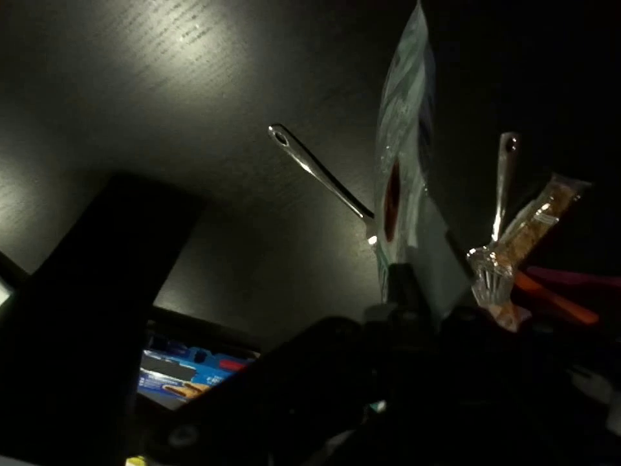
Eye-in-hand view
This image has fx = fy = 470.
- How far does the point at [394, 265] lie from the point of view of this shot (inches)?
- 6 in
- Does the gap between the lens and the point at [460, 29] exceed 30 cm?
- Yes
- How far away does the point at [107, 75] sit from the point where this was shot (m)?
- 0.46 m
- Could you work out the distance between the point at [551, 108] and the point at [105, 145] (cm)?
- 45 cm
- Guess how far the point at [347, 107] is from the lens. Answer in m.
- 0.46 m
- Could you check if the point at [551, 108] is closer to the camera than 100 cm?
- Yes
